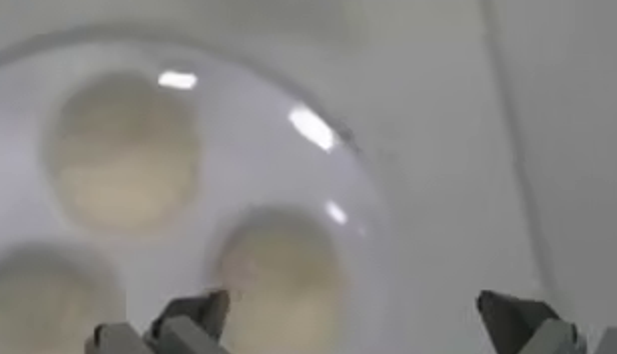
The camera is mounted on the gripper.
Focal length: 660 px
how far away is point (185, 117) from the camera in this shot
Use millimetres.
369 millimetres
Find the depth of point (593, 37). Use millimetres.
481 millimetres
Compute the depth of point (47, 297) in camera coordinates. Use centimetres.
33.3 centimetres
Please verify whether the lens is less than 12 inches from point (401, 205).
no
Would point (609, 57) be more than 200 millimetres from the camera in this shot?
yes
